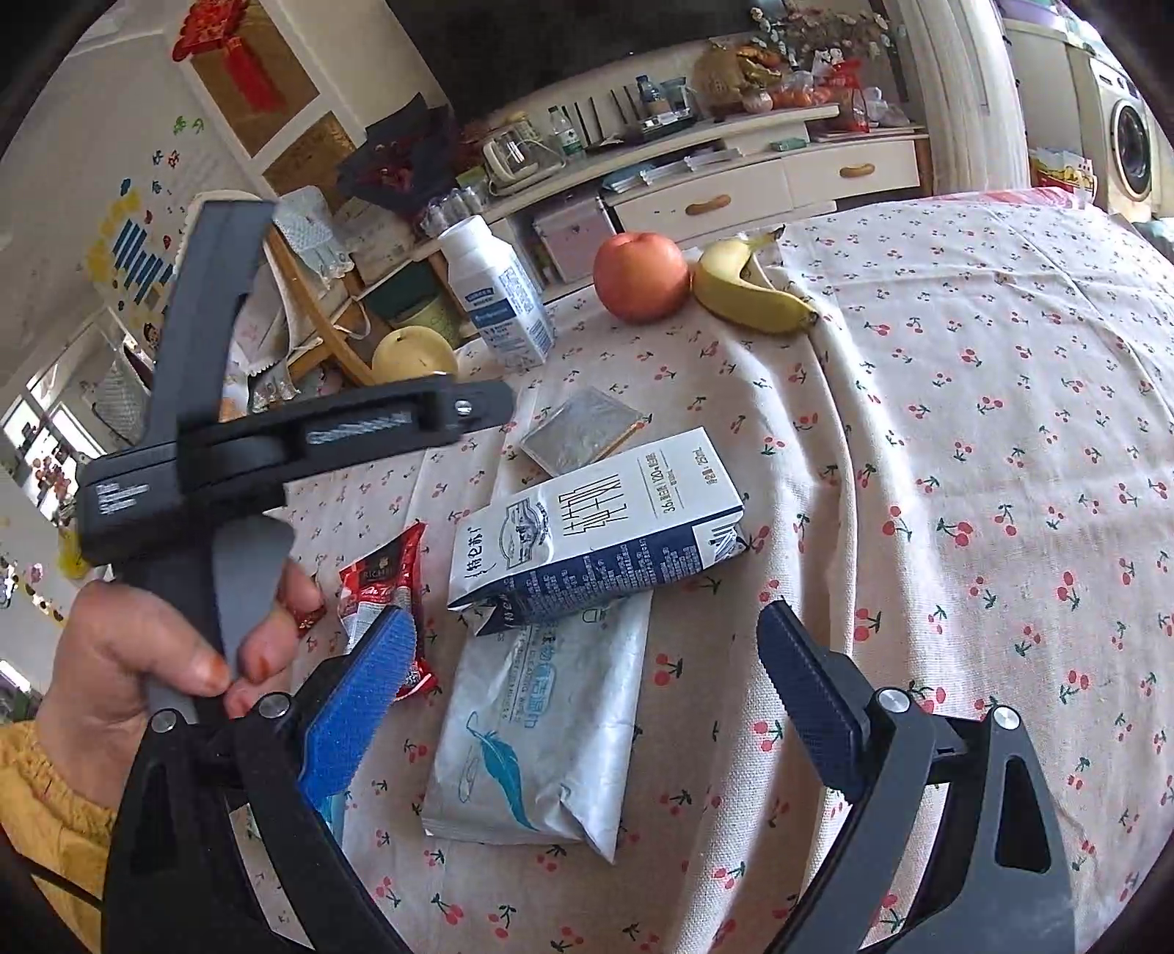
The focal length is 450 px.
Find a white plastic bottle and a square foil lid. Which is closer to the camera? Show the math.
White plastic bottle: at (500, 294), depth ≈ 32.1 cm
Square foil lid: at (580, 437), depth ≈ 27.5 cm
Comparison: 27.5 < 32.1
Closer to the camera: square foil lid
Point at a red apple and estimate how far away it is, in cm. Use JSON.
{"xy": [641, 276], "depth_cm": 31.2}
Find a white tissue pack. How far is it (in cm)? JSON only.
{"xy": [544, 734], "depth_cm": 15.6}
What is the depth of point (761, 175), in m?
1.055
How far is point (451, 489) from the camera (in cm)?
31.2
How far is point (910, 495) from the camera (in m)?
0.164
